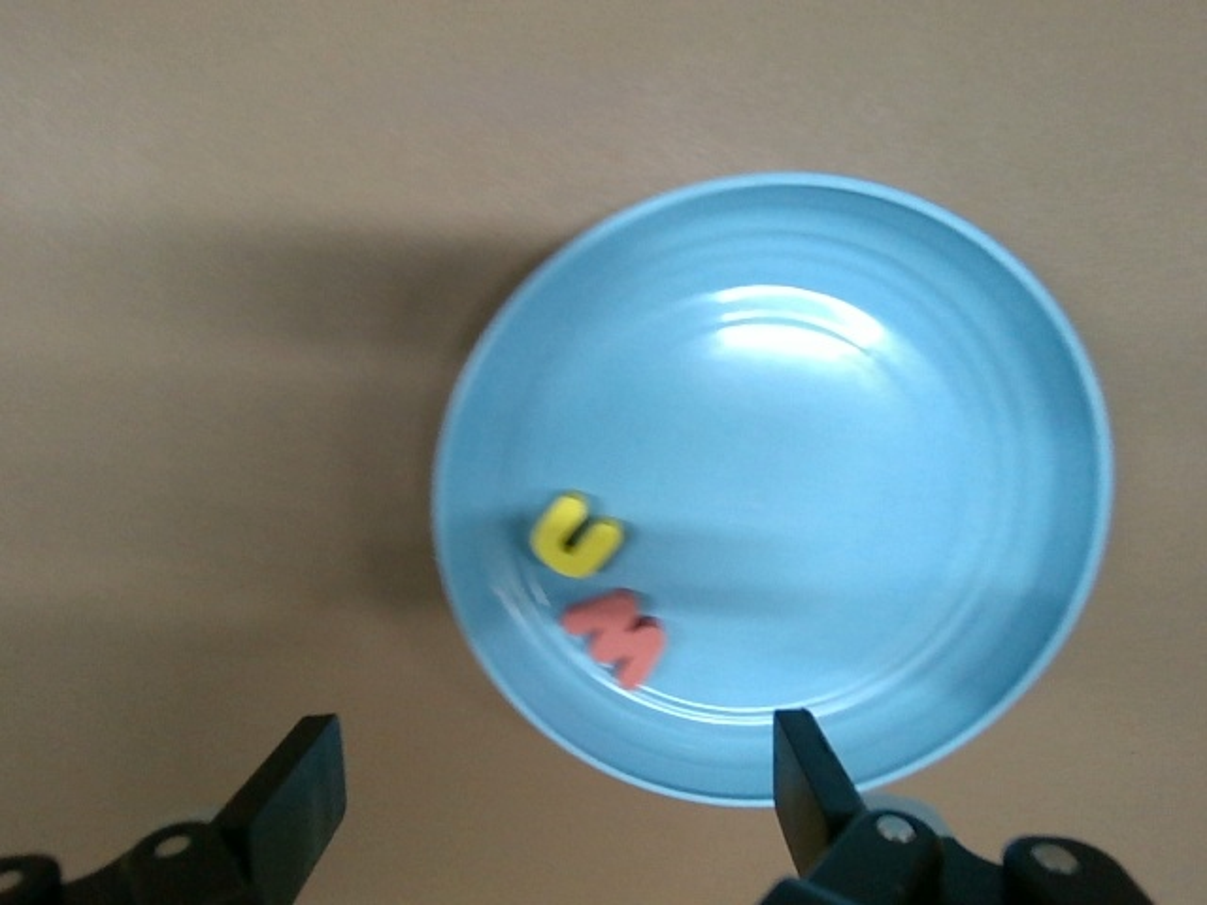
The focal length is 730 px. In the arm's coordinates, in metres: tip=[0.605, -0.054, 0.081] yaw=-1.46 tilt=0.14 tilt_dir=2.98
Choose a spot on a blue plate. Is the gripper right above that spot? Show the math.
Blue plate: pixel (906, 472)
Spot straight below the gripper: (580, 583)
Error right in the picture ≈ 0.103 m
Error up in the picture ≈ 0.036 m
Picture right, in the arm's axes = (cos(yaw), sin(yaw)) = (cos(-1.46), sin(-1.46)) = (0.111, -0.994)
Picture up, in the arm's axes = (-sin(yaw), cos(yaw)) = (0.994, 0.111)
Move = error right × picture right + error up × picture up = 0.103 × (0.111, -0.994) + 0.036 × (0.994, 0.111) = (0.047, -0.098) m
Target = tip + move = (0.605, -0.054) + (0.047, -0.098) = (0.652, -0.152) m
Distance to move = √(0.047² + (-0.098)²) = 0.109 m
Lined up (within 0.02 m)? 0.109 ≥ 0.02, so no
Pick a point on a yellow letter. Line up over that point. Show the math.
Yellow letter: pixel (576, 534)
Spot straight below the gripper: (580, 583)
Error right in the picture ≈ -0.002 m
Error up in the picture ≈ 0.015 m
Picture right, in the arm's axes = (cos(yaw), sin(yaw)) = (cos(-1.46), sin(-1.46)) = (0.111, -0.994)
Picture up, in the arm's axes = (-sin(yaw), cos(yaw)) = (0.994, 0.111)
Move = error right × picture right + error up × picture up = -0.002 × (0.111, -0.994) + 0.015 × (0.994, 0.111) = (0.015, 0.004) m
Target = tip + move = (0.605, -0.054) + (0.015, 0.004) = (0.620, -0.050) m
Distance to move = √(0.015² + 0.004²) = 0.016 m
Lined up to begin with (within 0.02 m)? 0.016 < 0.02, so yes
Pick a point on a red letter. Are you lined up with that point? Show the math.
Red letter: pixel (621, 632)
Spot straight below the gripper: (580, 583)
Error right in the picture ≈ 0.013 m
Error up in the picture ≈ -0.018 m
Picture right, in the arm's axes = (cos(yaw), sin(yaw)) = (cos(-1.46), sin(-1.46)) = (0.111, -0.994)
Picture up, in the arm's axes = (-sin(yaw), cos(yaw)) = (0.994, 0.111)
Move = error right × picture right + error up × picture up = 0.013 × (0.111, -0.994) + (-0.018) × (0.994, 0.111) = (-0.016, -0.015) m
Target = tip + move = (0.605, -0.054) + (-0.016, -0.015) = (0.589, -0.069) m
Distance to move = √((-0.016)² + (-0.015)²) = 0.022 m
Lined up (within 0.02 m)? 0.022 ≥ 0.02, so no
